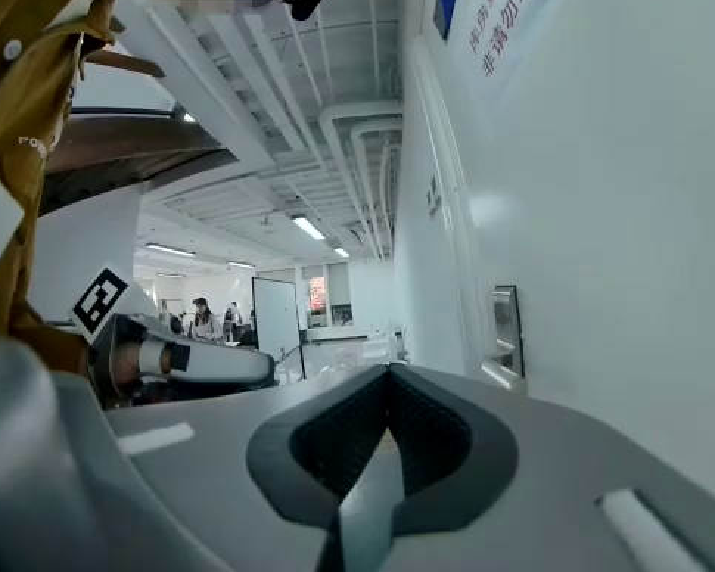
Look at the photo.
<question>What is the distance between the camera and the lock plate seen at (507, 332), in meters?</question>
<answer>About 0.33 m.</answer>
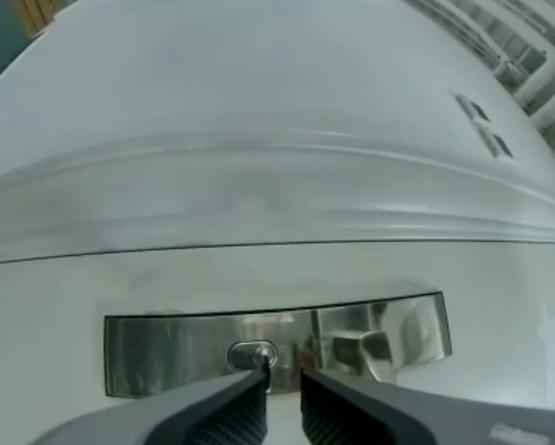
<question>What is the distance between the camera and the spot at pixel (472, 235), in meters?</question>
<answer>About 0.25 m.</answer>
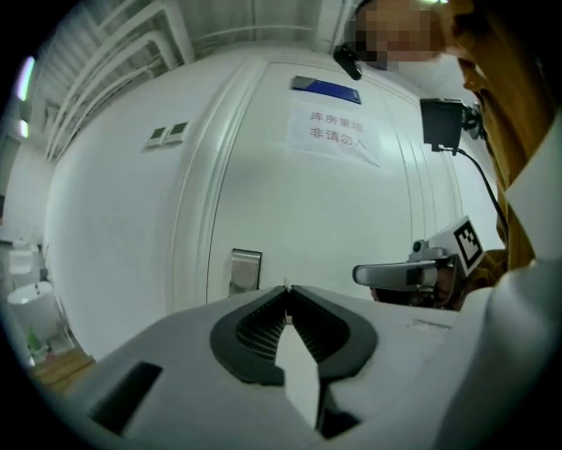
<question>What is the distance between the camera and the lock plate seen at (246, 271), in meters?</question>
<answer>About 0.28 m.</answer>
